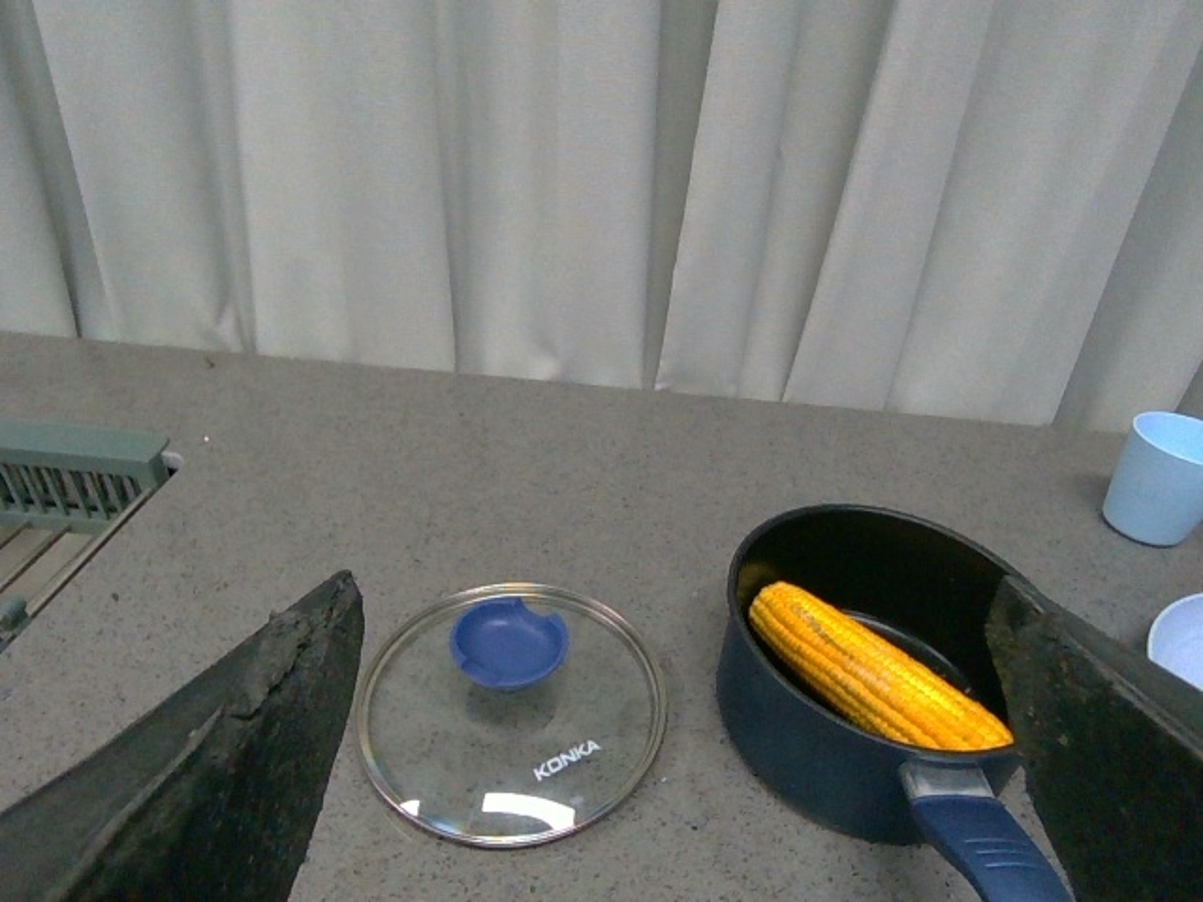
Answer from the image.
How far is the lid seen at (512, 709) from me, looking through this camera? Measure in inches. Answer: 16.3 in, roughly.
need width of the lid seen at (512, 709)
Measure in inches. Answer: Looks like 6.7 in.
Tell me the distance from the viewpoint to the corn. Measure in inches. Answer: I'd say 14.8 in.
